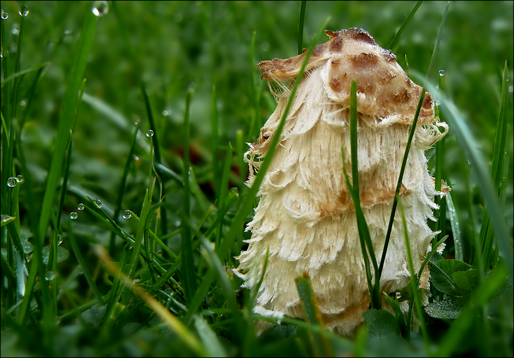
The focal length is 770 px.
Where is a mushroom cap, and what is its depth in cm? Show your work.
Position in the image: (367, 72)
Edges: (262, 61), (433, 103)
Apparent size = √((433 - 262)² + (103 - 61)²) = 176 px
Actual size ≈ 4.7 cm
Depth = focal length · actual size / apparent size = 770 · 4.7 / 176 = 20.6 cm
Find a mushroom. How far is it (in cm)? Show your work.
Position in the image: (321, 185)
Edges: (326, 325), (364, 31)
Apparent size = √((364 - 326)² + (325 - 31)²) = 296 px
Actual size ≈ 8.1 cm
Depth = focal length · actual size / apparent size = 770 · 8.1 / 296 = 21.1 cm
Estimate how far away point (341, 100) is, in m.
0.20
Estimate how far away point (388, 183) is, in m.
0.21
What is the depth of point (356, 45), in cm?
21.1
